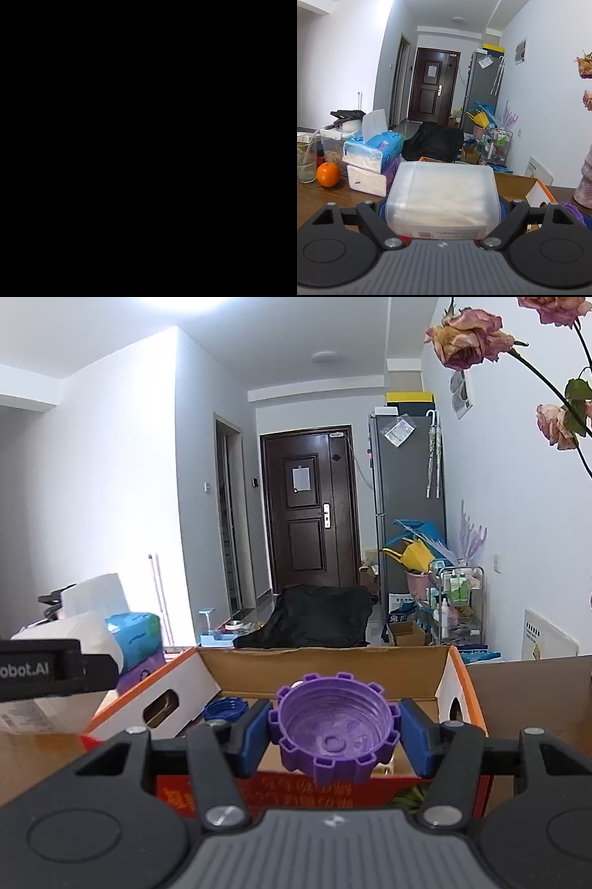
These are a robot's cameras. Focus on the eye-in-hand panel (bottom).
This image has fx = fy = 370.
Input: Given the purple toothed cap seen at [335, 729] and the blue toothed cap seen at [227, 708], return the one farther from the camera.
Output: The blue toothed cap is the more distant one.
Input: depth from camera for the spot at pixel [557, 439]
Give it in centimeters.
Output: It's about 35.9 centimeters away.
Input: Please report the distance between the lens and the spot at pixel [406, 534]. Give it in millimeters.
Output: Depth: 2605 millimeters.
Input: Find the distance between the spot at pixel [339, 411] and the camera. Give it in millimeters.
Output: Estimated at 4239 millimeters.
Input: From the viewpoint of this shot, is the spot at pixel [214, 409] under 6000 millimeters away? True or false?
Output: True
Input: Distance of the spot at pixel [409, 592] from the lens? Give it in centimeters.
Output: It's roughly 271.9 centimeters from the lens.
